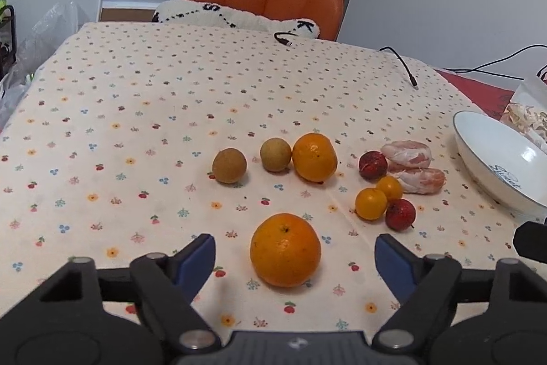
> If we keep only the pixel columns to the right of the large orange at <284, 244>'s center, is the small red fruit at <400, 211>'s center kept?
yes
> If the large orange at <284, 244> tows the small red fruit at <400, 211> behind it, which way is the pair heading in the image, right or left?
left
